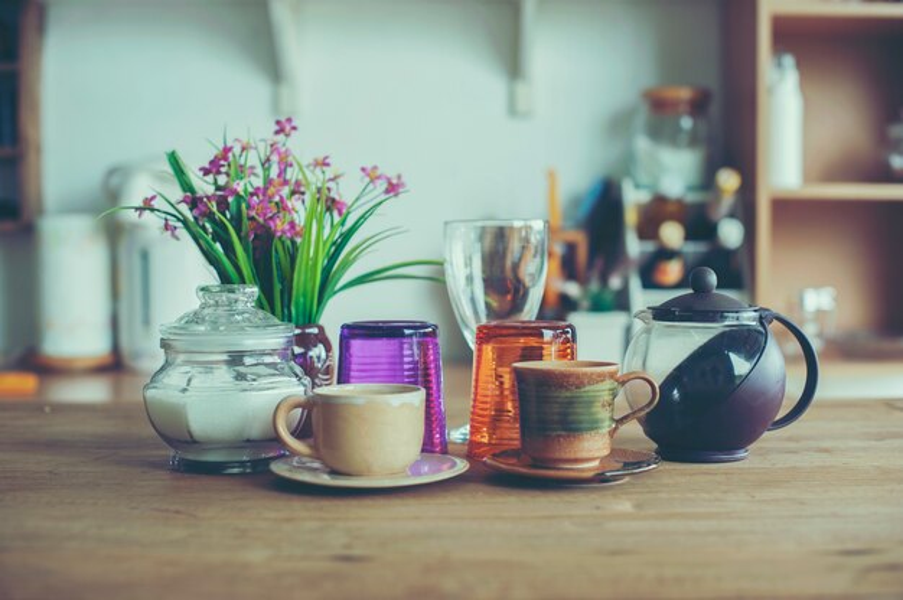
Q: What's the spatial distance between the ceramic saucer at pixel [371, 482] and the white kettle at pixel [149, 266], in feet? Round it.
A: Close to 5 feet.
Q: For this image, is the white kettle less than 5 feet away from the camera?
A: No
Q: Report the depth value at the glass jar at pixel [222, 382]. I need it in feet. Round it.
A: 4 feet or so.
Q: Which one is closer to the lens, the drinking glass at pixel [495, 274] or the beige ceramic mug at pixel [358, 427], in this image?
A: The beige ceramic mug, by the look of it.
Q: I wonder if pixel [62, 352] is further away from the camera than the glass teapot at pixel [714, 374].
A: Yes
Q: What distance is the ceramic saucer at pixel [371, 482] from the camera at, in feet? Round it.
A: I'd say 4 feet.
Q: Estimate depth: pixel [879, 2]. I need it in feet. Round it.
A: Around 8 feet.
